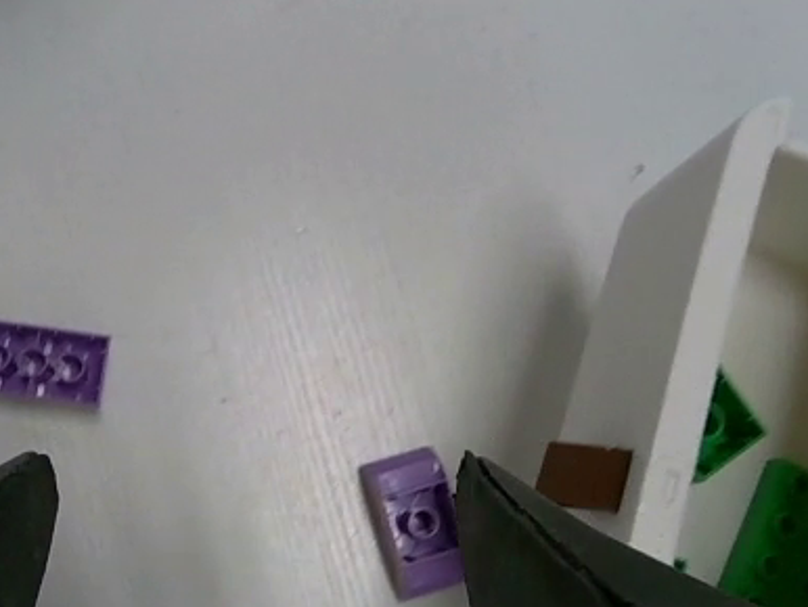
> gripper needs to avoid the studded green brick @ column 798, row 518 — move left or right? Answer in JSON.
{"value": "left"}
> Hey, the place where the purple lego @ column 407, row 492 is: how would the studded green brick @ column 798, row 518 have to move to get there, in the camera's left/right, up/down and forward/back? In cm, please. Positive means left and up and forward. Answer in JSON.
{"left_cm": 13.4, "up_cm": 0.1, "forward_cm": 6.3}
